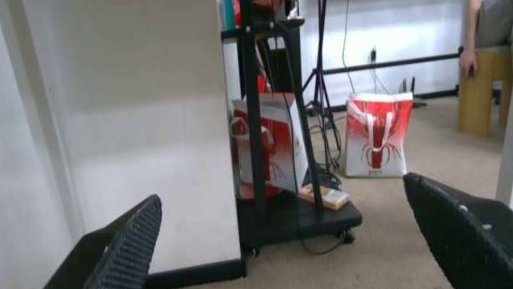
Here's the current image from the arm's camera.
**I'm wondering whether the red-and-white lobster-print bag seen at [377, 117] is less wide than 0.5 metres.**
Yes

